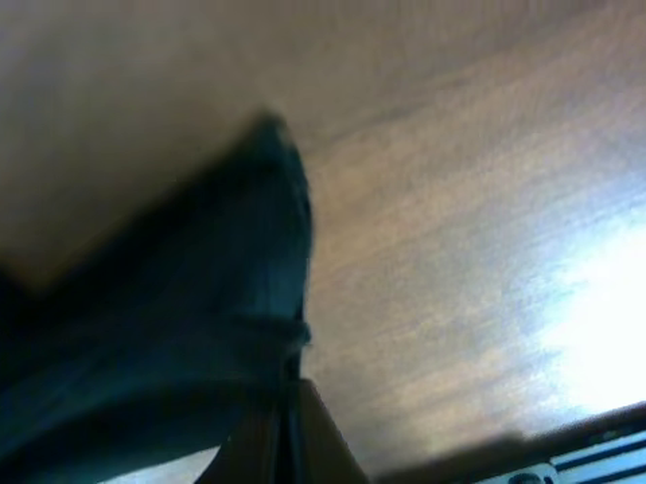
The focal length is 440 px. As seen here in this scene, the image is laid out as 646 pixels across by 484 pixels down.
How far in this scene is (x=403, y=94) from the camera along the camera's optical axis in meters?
0.391

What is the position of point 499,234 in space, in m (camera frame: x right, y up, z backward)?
(0.151, 0.006, -0.391)

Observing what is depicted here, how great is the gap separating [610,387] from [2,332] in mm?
640

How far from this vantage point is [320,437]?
0.066m

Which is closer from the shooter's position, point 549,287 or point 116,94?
point 549,287

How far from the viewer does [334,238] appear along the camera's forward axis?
417 millimetres

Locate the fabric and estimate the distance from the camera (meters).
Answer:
(154, 338), 0.454 meters

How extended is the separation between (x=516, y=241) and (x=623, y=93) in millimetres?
139

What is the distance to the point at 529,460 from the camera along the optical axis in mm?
408

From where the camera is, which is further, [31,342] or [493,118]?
[31,342]

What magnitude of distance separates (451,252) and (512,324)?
0.082 meters

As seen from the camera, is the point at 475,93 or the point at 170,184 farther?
the point at 170,184

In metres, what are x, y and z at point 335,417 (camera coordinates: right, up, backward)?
(0.012, -0.175, -0.437)

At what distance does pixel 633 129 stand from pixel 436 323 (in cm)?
22.0

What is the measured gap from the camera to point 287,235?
0.425 m

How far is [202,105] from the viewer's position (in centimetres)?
42.4

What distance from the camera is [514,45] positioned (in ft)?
1.219

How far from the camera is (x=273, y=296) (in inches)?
17.08
